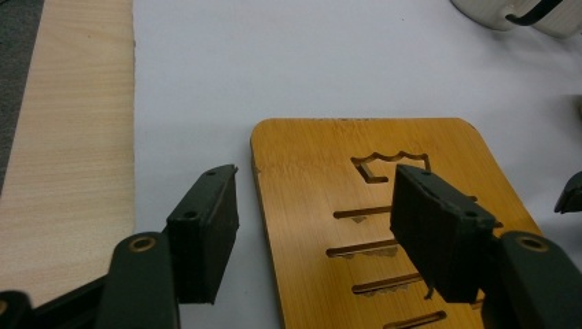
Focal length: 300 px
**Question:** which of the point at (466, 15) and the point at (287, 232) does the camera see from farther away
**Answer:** the point at (466, 15)

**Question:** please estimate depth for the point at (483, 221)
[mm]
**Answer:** about 65 millimeters

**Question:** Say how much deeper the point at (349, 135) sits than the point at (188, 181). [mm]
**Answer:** about 27 millimeters

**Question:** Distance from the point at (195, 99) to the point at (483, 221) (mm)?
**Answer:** about 138 millimeters

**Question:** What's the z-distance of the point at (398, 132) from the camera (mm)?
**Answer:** about 168 millimeters

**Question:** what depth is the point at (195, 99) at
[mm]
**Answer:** about 157 millimeters

